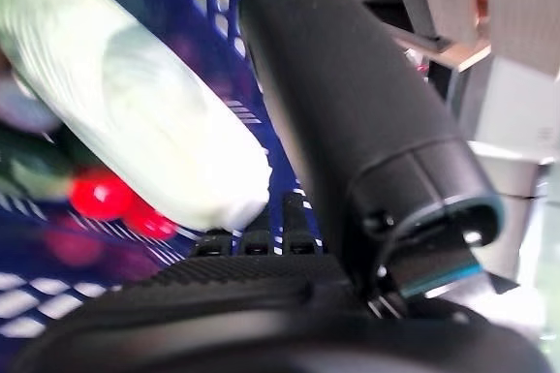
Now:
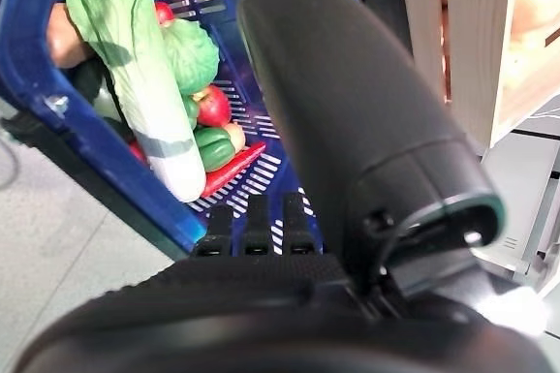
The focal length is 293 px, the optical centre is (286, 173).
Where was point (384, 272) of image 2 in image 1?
on the gripper
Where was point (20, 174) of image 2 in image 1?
out of view
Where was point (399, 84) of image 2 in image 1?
on the gripper
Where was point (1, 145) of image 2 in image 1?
out of view
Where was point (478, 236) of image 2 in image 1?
on the gripper
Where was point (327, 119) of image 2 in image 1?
on the gripper
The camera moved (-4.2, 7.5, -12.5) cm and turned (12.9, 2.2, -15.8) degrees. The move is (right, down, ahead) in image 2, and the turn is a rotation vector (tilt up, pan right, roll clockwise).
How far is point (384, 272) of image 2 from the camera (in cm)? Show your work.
In image 1: it moves with the camera, so can't triangulate
Depth by eye: about 6.0 cm
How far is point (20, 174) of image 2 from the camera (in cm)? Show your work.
In image 1: out of view, so can't triangulate
Depth by eye: about 39.7 cm
